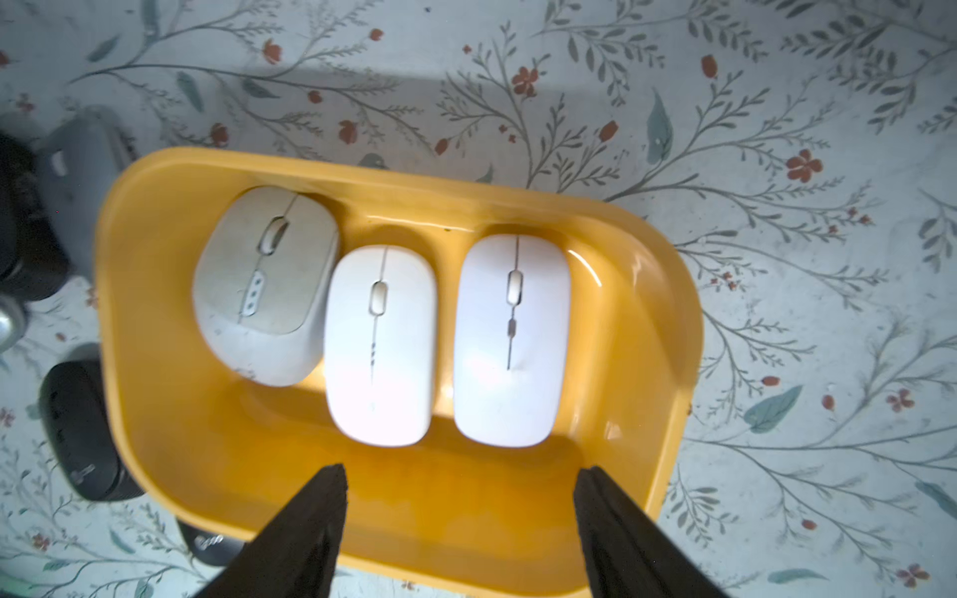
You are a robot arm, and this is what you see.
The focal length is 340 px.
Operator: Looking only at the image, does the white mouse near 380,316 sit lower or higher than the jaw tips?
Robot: Higher
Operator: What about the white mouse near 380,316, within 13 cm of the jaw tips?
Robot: Yep
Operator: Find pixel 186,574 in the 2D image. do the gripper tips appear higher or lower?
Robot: Higher
